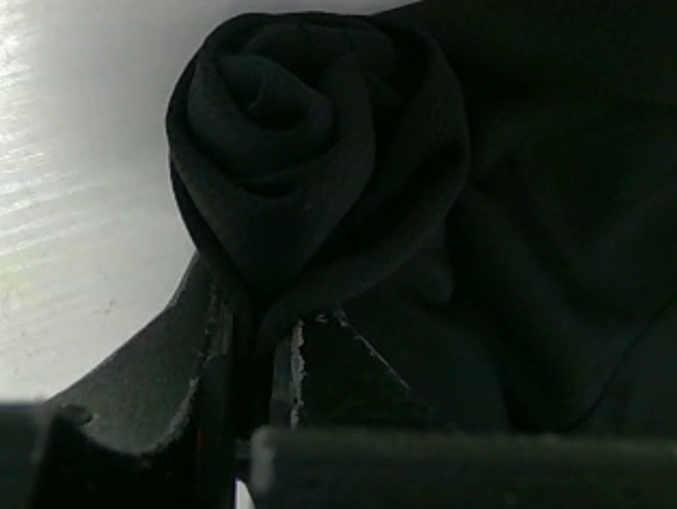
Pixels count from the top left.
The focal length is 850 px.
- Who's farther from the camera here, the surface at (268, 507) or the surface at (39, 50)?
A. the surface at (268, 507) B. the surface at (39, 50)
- B. the surface at (39, 50)
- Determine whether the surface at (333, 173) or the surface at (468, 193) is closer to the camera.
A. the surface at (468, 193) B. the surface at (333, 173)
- B. the surface at (333, 173)
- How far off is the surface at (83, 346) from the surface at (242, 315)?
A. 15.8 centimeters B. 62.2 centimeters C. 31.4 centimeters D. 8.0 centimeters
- D. 8.0 centimeters
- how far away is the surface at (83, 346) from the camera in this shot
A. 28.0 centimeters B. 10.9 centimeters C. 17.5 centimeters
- C. 17.5 centimeters
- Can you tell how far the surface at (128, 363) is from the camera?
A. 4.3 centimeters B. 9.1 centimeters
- B. 9.1 centimeters
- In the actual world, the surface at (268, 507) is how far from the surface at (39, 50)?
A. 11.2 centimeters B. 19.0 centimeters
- A. 11.2 centimeters
